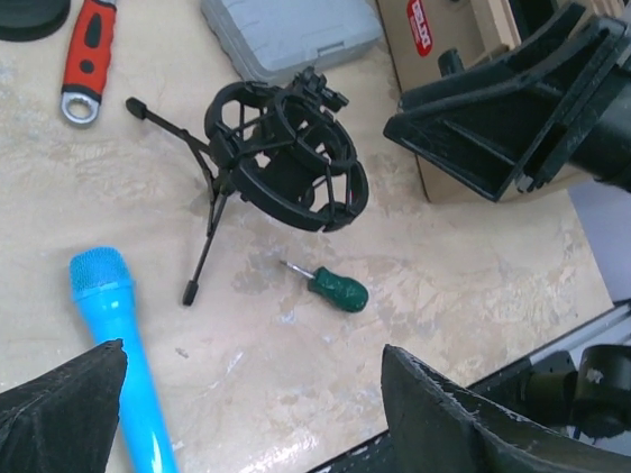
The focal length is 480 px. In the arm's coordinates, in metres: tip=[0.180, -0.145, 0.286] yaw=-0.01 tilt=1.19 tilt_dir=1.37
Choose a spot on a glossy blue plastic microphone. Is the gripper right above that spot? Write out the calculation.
Glossy blue plastic microphone: at (102, 283)
Spot straight below the gripper: (120, 398)
Gap right in the image ~ -0.028 m
Gap up in the image ~ 0.080 m
Image right, in the arm's axes = (cos(yaw), sin(yaw)) = (cos(-0.01), sin(-0.01)) = (1.000, -0.010)
Image up, in the arm's axes = (-sin(yaw), cos(yaw)) = (0.010, 1.000)
Move = gap right * image right + gap up * image up = -0.028 * (1.000, -0.010) + 0.080 * (0.010, 1.000) = (-0.027, 0.080) m
Goal = tip + move = (0.180, -0.145) + (-0.027, 0.080) = (0.153, -0.065) m
Length of the move = sqrt((-0.027)**2 + 0.080**2) = 0.084 m
Lined up (within 0.02 m)? 0.084 >= 0.02, so no
